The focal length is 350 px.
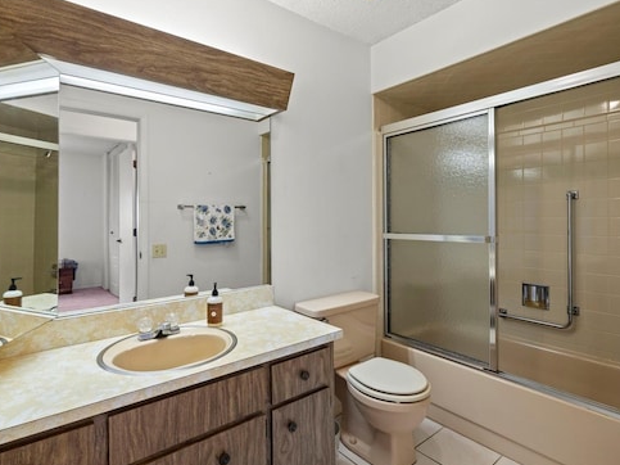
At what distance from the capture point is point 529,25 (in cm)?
177

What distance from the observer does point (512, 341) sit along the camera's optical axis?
2614mm

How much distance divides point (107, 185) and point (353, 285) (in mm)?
1615

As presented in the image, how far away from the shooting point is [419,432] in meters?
2.15

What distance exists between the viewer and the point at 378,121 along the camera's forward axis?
2562 mm

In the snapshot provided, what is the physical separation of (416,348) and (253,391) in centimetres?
144

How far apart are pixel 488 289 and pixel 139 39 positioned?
2211 millimetres

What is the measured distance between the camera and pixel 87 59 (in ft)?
4.40

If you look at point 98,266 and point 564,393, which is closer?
point 98,266

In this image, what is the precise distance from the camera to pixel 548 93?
70.7 inches

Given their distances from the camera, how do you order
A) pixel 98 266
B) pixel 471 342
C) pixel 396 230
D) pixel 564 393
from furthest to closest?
1. pixel 396 230
2. pixel 471 342
3. pixel 564 393
4. pixel 98 266

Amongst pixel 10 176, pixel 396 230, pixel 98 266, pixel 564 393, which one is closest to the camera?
pixel 10 176

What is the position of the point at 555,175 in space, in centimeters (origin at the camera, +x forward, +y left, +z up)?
(248, -176, 41)

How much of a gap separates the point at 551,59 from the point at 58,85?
256 centimetres

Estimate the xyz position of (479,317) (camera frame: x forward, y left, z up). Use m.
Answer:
(2.12, -1.03, -0.52)

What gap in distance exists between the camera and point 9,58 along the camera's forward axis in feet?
3.85

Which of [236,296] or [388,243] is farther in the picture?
[388,243]

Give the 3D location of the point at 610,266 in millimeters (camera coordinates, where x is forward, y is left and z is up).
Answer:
(2268, -1953, -219)

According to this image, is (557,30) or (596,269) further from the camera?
(596,269)

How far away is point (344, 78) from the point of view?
2.36 metres

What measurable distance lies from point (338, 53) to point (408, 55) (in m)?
0.47

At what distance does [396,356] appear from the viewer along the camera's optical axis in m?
2.47

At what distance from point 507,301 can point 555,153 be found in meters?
1.14
